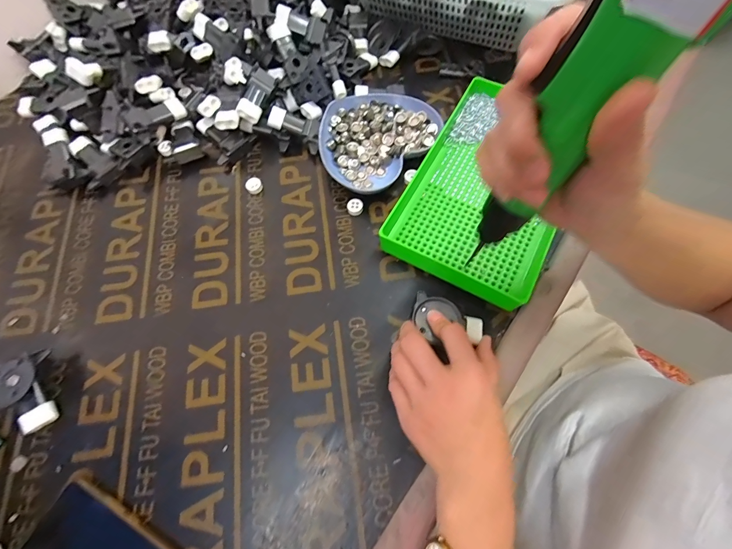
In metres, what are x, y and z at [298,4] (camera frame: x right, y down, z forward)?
(-0.085, -0.342, 0.422)

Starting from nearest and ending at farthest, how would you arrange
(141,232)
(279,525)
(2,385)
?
(279,525)
(2,385)
(141,232)

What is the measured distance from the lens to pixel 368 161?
393 mm

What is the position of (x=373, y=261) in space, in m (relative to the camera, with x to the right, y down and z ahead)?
(0.008, -0.014, 0.351)

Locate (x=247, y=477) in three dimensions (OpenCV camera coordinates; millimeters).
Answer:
(-100, 172, 282)

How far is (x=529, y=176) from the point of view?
0.581 feet

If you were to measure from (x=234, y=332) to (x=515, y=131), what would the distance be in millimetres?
292

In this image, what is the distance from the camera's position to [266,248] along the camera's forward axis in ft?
1.192

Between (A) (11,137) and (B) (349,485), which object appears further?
(A) (11,137)

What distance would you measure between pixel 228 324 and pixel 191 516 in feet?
0.522

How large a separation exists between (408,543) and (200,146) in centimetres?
45.2

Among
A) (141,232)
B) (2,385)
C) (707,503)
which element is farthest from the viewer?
(141,232)

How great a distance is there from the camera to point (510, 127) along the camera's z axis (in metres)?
0.169

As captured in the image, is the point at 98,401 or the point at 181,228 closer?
the point at 98,401

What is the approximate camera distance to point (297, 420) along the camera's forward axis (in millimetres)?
295

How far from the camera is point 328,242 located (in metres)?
0.363

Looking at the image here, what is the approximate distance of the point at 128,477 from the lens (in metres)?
0.283

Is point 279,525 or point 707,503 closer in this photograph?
point 707,503

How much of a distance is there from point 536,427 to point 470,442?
0.722ft

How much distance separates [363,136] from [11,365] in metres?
0.414

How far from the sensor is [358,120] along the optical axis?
40.3 centimetres

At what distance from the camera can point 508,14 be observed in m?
0.397

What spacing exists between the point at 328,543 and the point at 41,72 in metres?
0.613
